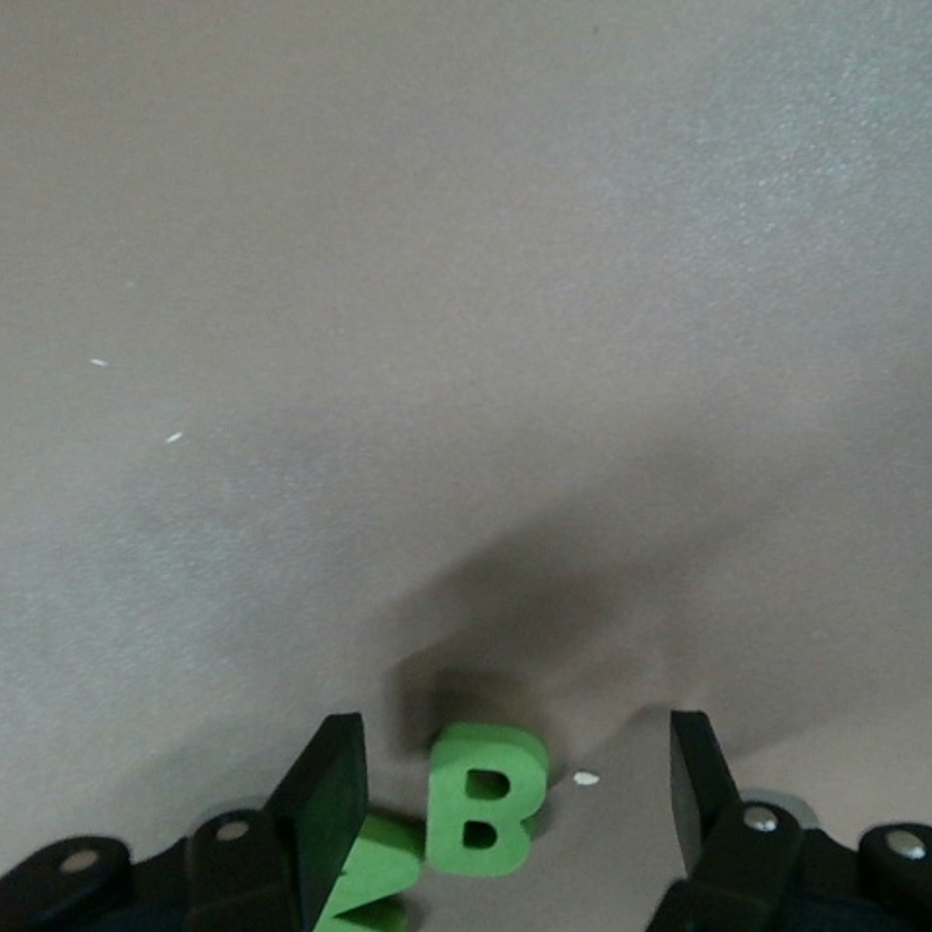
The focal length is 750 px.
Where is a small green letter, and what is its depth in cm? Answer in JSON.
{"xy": [490, 767], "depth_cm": 15.1}
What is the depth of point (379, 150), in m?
0.15
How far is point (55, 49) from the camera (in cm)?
14.8
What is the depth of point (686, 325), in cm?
15.0
